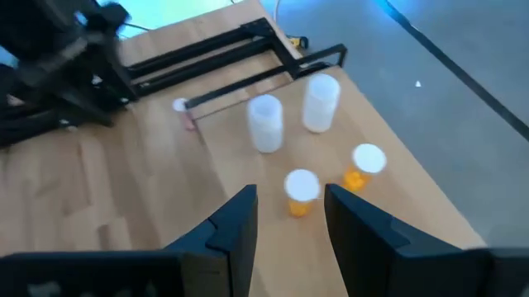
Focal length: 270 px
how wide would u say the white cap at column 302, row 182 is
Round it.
3 centimetres
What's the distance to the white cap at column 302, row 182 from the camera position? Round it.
21 centimetres
